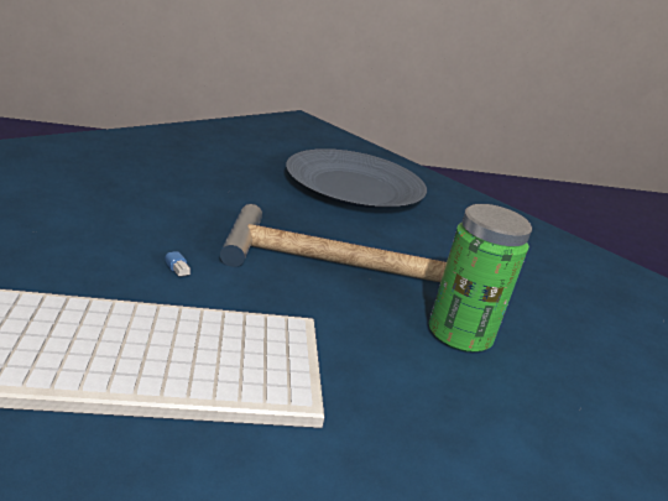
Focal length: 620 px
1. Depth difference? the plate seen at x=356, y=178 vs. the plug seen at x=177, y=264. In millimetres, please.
324 millimetres
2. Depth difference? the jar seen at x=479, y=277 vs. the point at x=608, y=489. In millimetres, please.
85 millimetres
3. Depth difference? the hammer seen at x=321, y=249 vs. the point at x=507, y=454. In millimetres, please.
209 millimetres
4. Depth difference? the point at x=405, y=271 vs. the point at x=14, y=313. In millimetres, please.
196 millimetres
